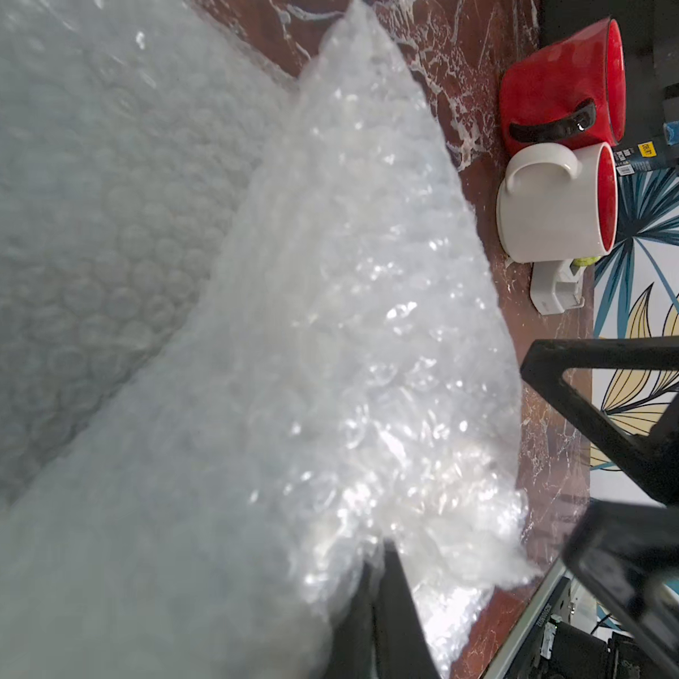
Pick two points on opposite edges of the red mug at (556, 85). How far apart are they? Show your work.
Physical span: about 10.8 cm
Edge pixels: (500, 91), (624, 80)
Span in pixels = sqrt((624 - 500)^2 + (91 - 80)^2) = 124 px
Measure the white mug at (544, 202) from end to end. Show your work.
Physical span: about 11.0 cm
Edge pixels: (497, 203), (616, 202)
Span in pixels = sqrt((616 - 497)^2 + (203 - 202)^2) = 119 px
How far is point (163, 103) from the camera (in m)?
0.13
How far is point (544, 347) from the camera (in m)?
0.14
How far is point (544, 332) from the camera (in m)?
0.45
